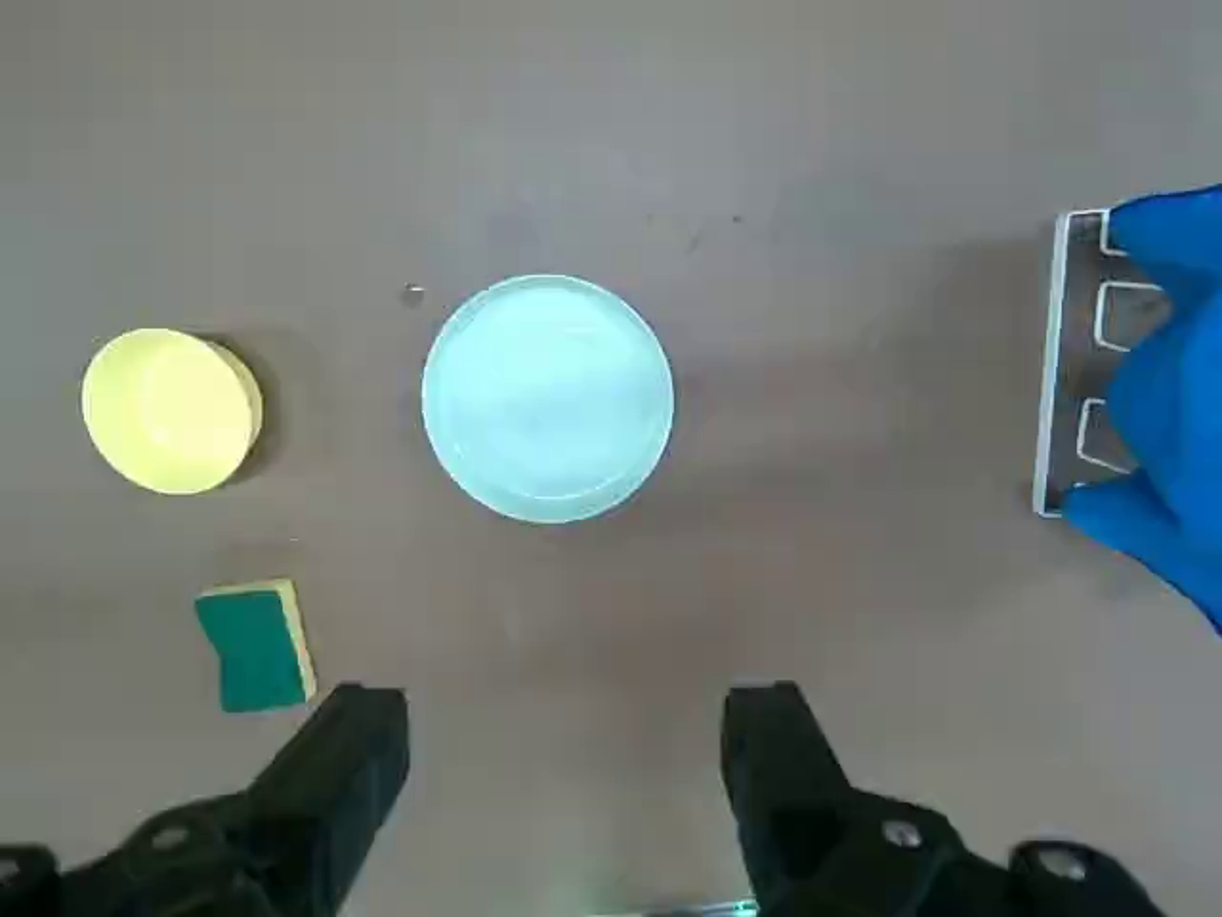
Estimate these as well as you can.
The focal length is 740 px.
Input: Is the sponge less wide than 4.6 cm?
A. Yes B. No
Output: B.
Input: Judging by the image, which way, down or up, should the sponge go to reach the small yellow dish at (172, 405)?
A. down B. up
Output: B.
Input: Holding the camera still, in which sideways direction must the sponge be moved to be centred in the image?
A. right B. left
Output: A.
